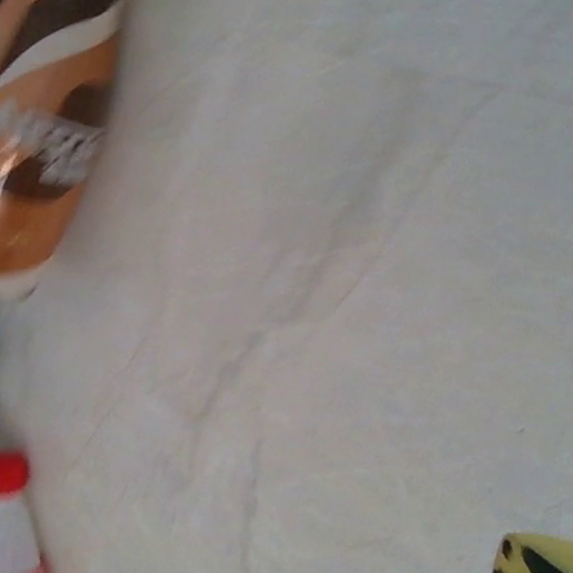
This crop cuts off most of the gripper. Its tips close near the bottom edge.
[INFO] forward end effector travel left to the brown bottle at (20,153): 6 inches
[INFO] tool-frame planar end effector move to the brown bottle at (20,153): left by 3 inches, then up by 1 inch
